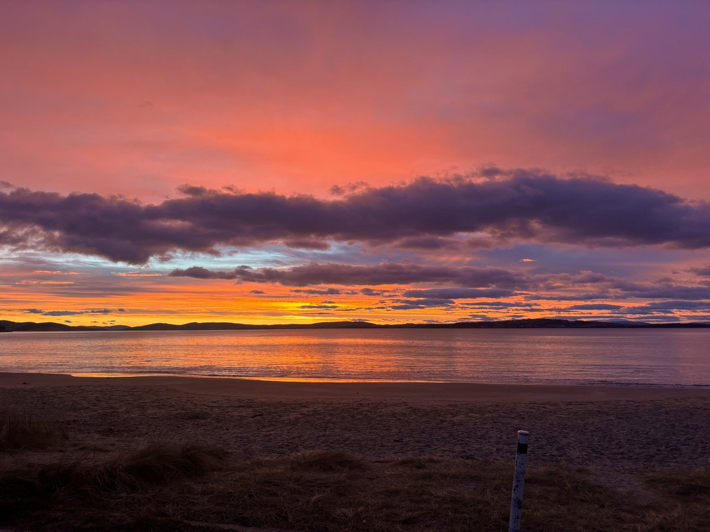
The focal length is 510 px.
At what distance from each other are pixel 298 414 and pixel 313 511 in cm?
977

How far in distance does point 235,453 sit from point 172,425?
460cm

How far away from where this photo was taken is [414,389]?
25.3 m

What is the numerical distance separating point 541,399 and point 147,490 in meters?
17.5

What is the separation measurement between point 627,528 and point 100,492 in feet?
22.8

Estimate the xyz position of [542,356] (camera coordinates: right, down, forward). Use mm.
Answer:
(21221, 10260, 57281)

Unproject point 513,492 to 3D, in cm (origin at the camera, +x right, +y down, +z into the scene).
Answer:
(160, 229, 512)

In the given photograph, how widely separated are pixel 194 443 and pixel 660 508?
7.66 m

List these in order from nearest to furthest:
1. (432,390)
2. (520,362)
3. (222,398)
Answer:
(222,398)
(432,390)
(520,362)

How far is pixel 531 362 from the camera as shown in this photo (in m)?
48.1

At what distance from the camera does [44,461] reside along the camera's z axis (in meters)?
9.01

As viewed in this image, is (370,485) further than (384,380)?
No

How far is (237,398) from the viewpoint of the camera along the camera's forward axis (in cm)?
2086

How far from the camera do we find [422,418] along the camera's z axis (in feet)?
50.3

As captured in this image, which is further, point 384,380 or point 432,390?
point 384,380

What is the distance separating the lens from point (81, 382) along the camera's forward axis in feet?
93.6

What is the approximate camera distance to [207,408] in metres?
17.5

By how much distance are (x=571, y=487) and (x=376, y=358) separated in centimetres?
4853

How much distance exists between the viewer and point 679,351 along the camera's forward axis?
212 feet

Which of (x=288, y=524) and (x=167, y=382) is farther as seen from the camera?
(x=167, y=382)

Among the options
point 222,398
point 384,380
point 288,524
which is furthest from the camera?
point 384,380

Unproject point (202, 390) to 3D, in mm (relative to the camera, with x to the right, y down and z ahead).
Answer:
(-7329, 5968, 24297)

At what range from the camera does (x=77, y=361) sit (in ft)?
166
